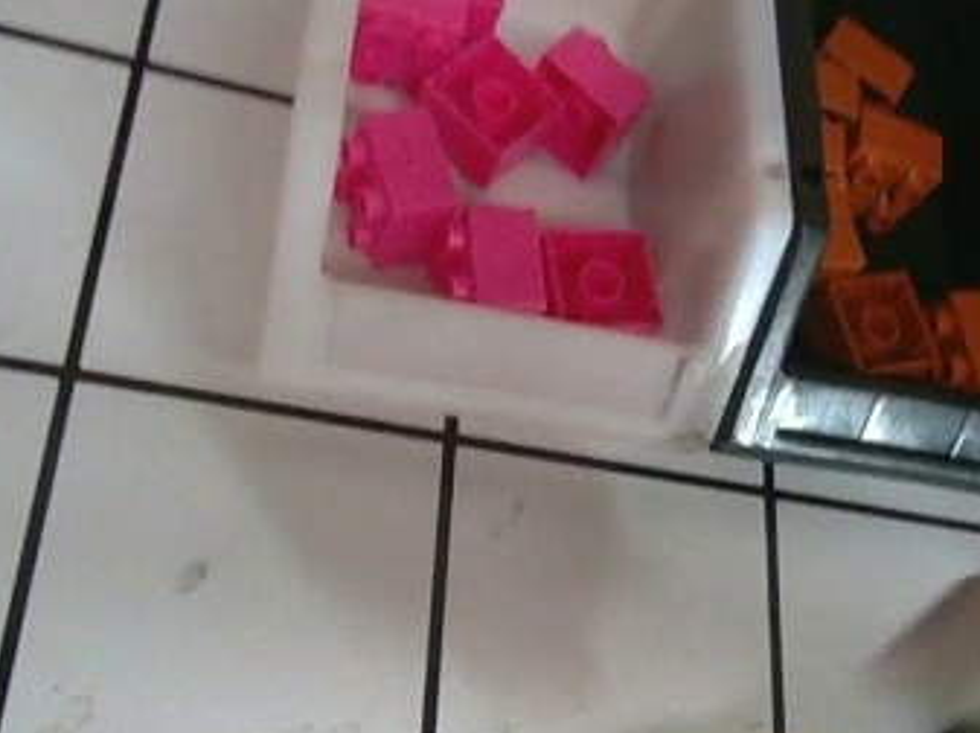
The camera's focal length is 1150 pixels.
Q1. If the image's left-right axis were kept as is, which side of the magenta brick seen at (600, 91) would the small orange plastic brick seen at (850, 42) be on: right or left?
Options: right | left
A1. right

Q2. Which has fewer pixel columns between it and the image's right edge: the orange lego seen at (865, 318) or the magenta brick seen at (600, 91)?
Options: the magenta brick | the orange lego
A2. the orange lego

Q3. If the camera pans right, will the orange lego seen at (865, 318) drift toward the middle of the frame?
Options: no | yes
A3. yes

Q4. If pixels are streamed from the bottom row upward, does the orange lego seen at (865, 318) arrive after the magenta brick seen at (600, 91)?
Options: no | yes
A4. no

